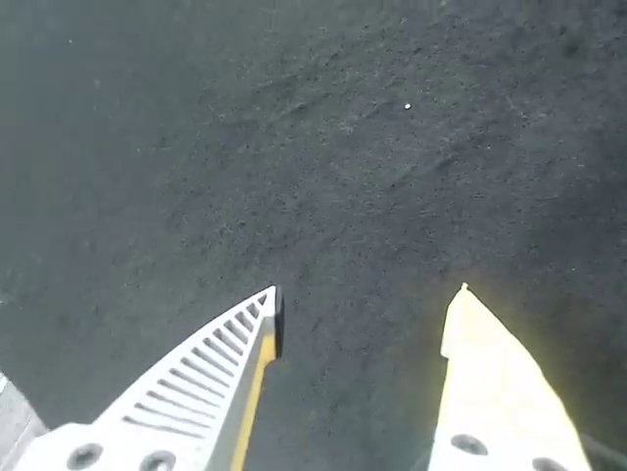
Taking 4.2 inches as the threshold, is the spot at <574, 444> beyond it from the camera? No
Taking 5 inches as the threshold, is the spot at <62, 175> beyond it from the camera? Yes
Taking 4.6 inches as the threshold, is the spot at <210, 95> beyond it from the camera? Yes
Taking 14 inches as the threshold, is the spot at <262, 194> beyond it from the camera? No
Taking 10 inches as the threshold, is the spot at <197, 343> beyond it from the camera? No
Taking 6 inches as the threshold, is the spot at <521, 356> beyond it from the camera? No
